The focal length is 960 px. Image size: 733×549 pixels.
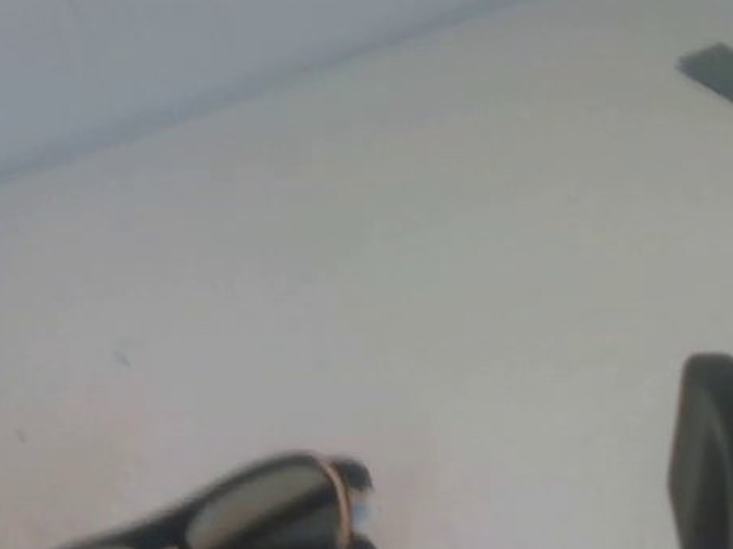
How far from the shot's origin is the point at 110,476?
462 millimetres

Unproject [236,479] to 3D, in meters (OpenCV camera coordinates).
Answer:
(-0.049, 0.078, 0.370)

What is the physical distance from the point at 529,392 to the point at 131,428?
203 mm

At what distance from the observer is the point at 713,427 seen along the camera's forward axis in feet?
0.339

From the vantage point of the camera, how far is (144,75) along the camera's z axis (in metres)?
0.704

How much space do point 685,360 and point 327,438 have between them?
0.518 ft

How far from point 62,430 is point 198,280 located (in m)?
0.125

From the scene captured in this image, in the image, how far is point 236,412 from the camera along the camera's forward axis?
1.545 ft

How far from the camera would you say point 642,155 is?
1.787 feet

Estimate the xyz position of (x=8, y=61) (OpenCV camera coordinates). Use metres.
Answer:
(-0.242, -0.145, 0.661)

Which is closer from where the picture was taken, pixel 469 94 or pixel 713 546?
pixel 713 546

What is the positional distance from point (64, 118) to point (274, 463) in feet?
1.388

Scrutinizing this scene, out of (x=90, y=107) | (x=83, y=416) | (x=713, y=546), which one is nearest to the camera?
(x=713, y=546)

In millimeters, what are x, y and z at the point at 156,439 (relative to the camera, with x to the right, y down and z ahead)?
(-101, 80, 474)

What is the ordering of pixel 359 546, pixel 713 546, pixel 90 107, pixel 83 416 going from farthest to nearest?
1. pixel 90 107
2. pixel 83 416
3. pixel 359 546
4. pixel 713 546

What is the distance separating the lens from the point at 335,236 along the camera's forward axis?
582 millimetres

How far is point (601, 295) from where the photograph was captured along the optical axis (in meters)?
0.453

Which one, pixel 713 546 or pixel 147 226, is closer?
pixel 713 546

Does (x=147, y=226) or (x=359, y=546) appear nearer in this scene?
(x=359, y=546)

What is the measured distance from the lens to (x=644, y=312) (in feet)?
1.422

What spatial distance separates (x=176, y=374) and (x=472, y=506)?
0.666 ft

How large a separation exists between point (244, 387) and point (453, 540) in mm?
160

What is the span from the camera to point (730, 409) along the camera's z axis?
0.328 ft
